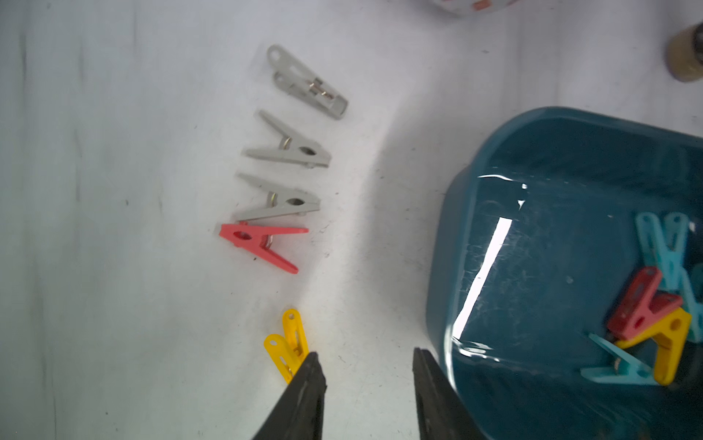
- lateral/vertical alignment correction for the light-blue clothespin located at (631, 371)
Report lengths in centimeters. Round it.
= 20 to the right; 9 down
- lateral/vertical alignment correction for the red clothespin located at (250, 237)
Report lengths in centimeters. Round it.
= 7 to the left; 0 up
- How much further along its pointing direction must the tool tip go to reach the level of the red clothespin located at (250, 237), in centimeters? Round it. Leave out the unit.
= 8
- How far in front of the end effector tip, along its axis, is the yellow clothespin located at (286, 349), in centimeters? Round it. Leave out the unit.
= 5
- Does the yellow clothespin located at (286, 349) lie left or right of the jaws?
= left
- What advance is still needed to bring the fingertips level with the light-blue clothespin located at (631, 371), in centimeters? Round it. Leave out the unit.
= 5
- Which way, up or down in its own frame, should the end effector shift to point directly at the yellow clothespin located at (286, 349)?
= down
